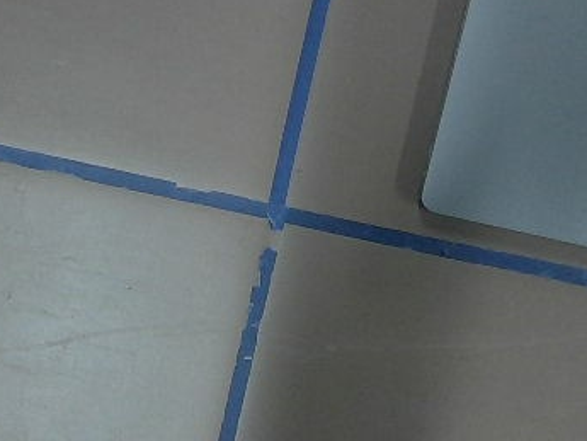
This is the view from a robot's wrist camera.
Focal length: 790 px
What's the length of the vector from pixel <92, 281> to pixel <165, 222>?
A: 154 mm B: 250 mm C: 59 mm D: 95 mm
C: 59 mm
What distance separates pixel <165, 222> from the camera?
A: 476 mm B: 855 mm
A: 476 mm
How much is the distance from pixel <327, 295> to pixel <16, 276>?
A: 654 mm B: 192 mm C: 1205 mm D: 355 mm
B: 192 mm
